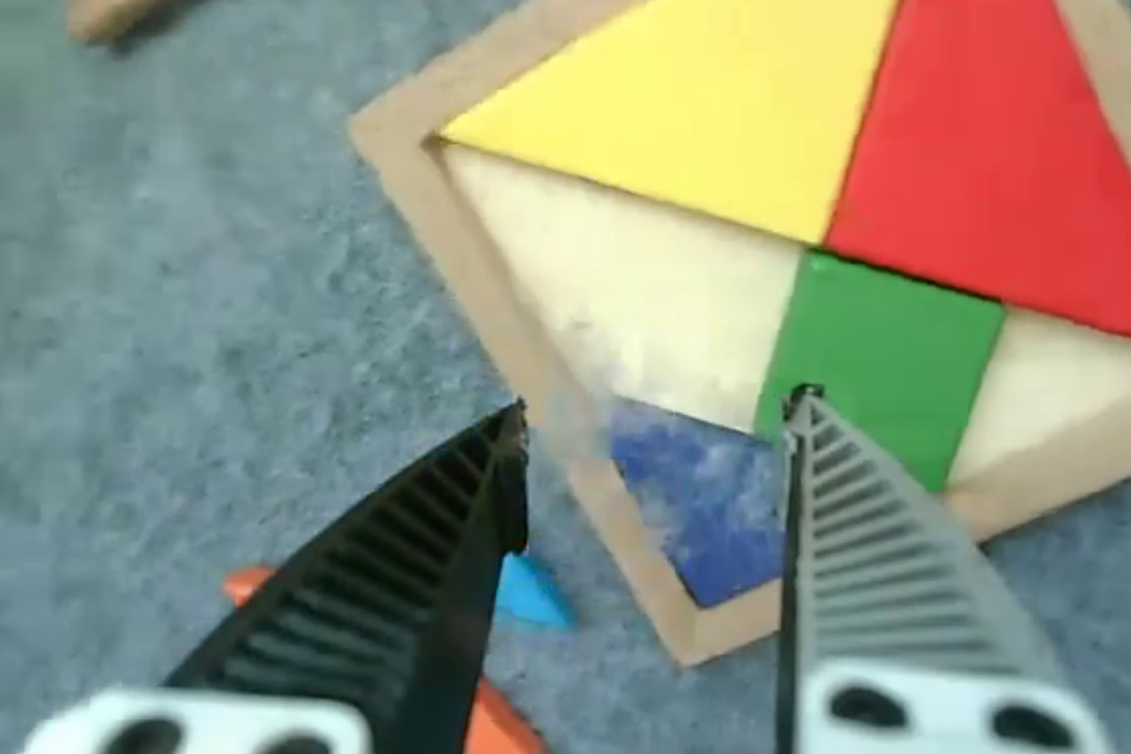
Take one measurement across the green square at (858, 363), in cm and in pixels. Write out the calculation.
Actual size ≈ 3.6 cm
Edge pixels: (777, 338), (975, 399)
Size in pixels = sqrt((975 - 777)^2 + (399 - 338)^2) = 207 px
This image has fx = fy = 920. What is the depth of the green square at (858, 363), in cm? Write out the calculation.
Distance = focal length * actual size / size in pixels = 920 * 3.6 / 207 = 16.0 cm
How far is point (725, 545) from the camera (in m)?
0.175
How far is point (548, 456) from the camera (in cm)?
18.4
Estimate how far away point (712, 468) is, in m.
0.172
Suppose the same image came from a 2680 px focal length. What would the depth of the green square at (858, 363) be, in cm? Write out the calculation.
Distance = focal length * actual size / size in pixels = 2680 * 3.6 / 207 = 46.6 cm
